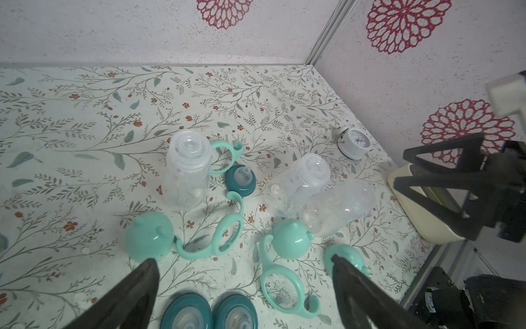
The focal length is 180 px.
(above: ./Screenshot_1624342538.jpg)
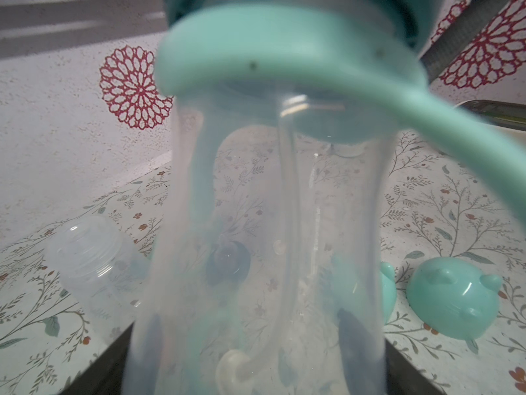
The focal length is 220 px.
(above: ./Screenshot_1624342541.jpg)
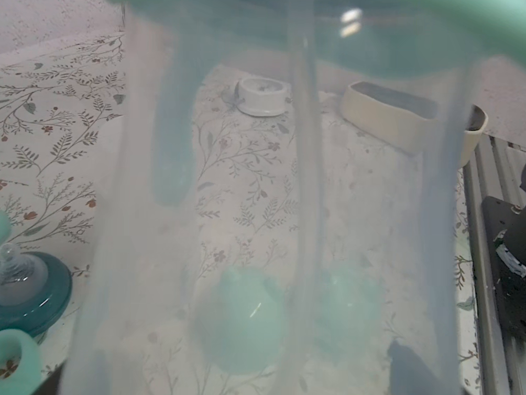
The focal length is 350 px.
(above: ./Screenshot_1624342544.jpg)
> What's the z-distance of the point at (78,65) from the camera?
56.4 cm
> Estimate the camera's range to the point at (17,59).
56.1 cm
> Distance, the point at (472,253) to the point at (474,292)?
5.6 cm
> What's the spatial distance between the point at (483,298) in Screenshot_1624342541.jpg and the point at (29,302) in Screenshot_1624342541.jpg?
53.9 cm
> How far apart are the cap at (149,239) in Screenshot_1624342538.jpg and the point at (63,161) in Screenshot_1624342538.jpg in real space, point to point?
20.4 cm
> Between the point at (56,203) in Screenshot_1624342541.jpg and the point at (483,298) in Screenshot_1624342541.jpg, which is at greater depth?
the point at (56,203) in Screenshot_1624342541.jpg
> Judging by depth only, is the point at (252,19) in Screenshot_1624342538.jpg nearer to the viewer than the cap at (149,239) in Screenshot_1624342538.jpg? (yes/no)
no
